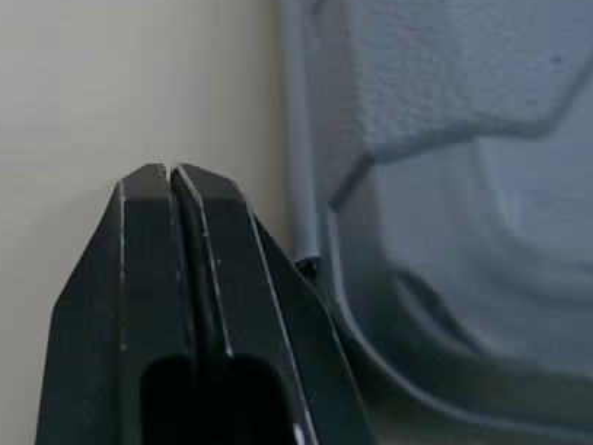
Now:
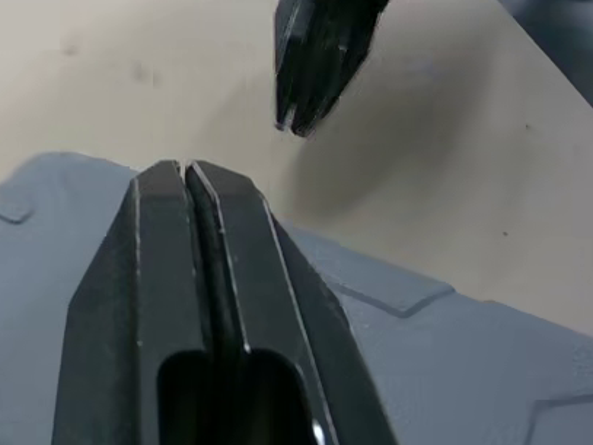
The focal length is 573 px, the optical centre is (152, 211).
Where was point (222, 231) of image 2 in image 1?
on the gripper
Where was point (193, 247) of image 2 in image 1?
on the gripper
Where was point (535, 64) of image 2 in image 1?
out of view
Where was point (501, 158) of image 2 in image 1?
out of view
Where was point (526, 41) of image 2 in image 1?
out of view
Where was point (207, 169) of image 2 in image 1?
on the gripper
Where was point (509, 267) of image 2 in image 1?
out of view
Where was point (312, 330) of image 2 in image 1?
on the gripper
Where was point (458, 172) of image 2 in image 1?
out of view
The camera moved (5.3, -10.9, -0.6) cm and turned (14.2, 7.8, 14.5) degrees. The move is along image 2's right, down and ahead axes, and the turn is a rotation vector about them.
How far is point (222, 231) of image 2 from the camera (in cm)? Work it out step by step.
Match in image 1: it moves with the camera, so can't triangulate
Depth by eye: about 7.0 cm
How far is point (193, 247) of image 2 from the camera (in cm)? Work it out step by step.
Match in image 1: it moves with the camera, so can't triangulate
Depth by eye: about 6.8 cm
